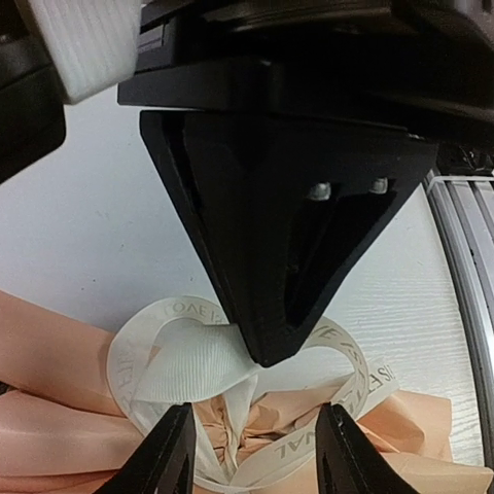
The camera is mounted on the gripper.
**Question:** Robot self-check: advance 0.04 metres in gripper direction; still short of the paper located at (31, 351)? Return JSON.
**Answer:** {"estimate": true}

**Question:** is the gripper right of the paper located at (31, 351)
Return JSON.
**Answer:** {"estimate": true}

